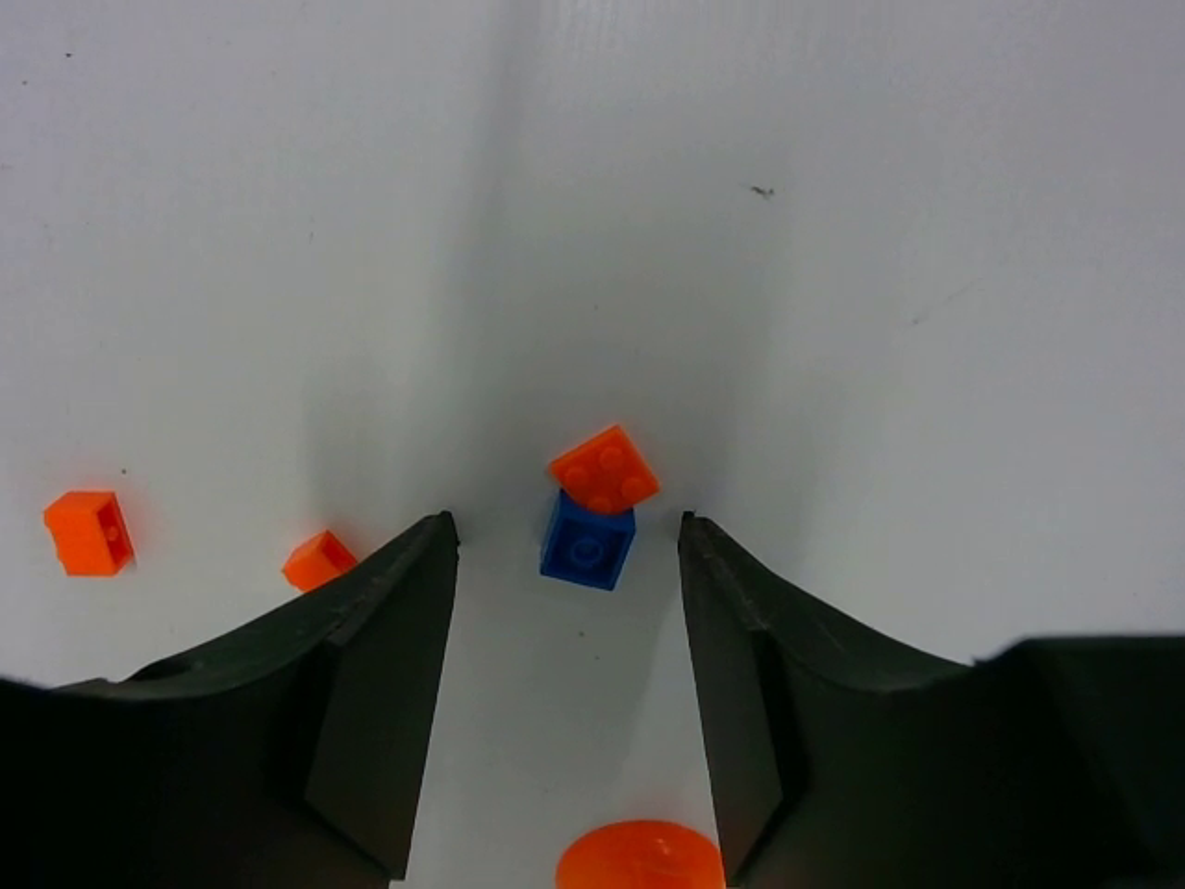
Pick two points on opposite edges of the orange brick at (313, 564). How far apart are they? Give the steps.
Physical span ≈ 1.3 cm
Edge pixels: (289, 579), (344, 545)
Apparent span = √((344 - 289)² + (579 - 545)²) = 65 px
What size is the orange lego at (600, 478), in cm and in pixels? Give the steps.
Physical span ≈ 1.6 cm
Edge pixels: (571, 496), (642, 455)
Apparent span = √((642 - 571)² + (496 - 455)²) = 82 px
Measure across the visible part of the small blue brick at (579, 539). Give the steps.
Physical span ≈ 1.6 cm
Edge pixels: (549, 532), (626, 552)
Apparent span = √((626 - 549)² + (552 - 532)²) = 80 px
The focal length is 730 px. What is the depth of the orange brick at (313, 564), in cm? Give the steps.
Distance from the camera = focal length · physical span / apparent span = 730 · 1.3 / 65 = 14.6 cm
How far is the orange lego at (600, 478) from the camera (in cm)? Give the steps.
Distance from the camera = focal length · physical span / apparent span = 730 · 1.6 / 82 = 14.2 cm
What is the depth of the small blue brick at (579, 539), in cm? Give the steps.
Distance from the camera = focal length · physical span / apparent span = 730 · 1.6 / 80 = 14.6 cm
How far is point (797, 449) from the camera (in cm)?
14.3
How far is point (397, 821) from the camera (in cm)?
10.9
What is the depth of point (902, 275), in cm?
12.8
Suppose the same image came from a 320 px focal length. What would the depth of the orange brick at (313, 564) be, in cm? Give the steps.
Distance from the camera = focal length · physical span / apparent span = 320 · 1.3 / 65 = 6.4 cm
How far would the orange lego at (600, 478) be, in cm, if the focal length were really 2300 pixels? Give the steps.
Distance from the camera = focal length · physical span / apparent span = 2300 · 1.6 / 82 = 44.9 cm
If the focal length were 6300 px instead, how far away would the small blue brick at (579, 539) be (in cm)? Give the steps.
Distance from the camera = focal length · physical span / apparent span = 6300 · 1.6 / 80 = 126.0 cm
